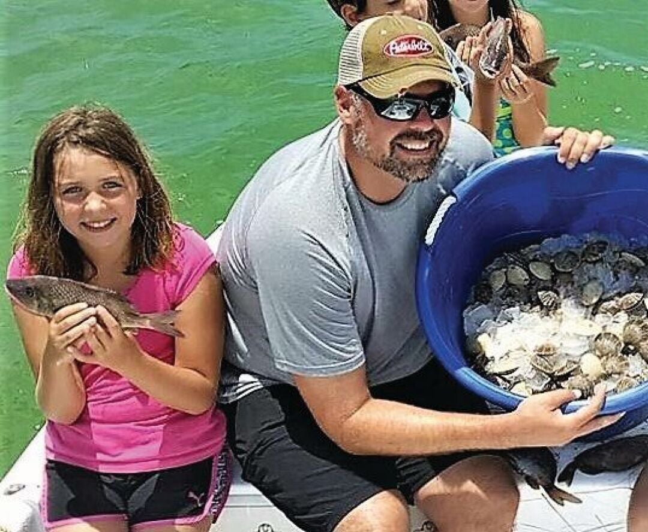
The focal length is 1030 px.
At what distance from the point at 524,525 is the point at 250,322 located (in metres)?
0.72

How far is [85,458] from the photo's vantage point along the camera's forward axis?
2.13m

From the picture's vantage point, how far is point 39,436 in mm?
2445

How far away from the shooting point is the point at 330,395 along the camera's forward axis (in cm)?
201

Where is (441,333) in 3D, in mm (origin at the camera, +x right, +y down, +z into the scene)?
(240, 139, 2102)

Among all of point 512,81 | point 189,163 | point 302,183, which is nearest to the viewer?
point 302,183

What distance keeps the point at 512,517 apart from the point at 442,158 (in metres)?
0.77

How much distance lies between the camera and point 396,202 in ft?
6.86

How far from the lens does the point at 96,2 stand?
7043mm

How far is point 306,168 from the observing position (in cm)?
207

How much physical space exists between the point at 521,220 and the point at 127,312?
1.01m

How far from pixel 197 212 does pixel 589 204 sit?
2.50 m

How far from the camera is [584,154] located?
89.0 inches

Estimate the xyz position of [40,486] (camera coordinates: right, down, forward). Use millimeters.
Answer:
(-628, 487, 2273)

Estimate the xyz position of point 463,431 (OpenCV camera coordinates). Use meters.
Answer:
(0.27, 0.32, 1.96)

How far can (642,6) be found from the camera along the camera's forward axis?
662 centimetres

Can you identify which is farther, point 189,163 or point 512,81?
point 189,163

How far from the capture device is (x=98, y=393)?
2164 millimetres

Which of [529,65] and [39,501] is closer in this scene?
[39,501]

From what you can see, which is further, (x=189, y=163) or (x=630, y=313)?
(x=189, y=163)

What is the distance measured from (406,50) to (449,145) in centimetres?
38

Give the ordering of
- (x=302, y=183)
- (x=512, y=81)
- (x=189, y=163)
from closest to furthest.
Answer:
(x=302, y=183), (x=512, y=81), (x=189, y=163)

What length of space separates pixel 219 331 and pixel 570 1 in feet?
17.0
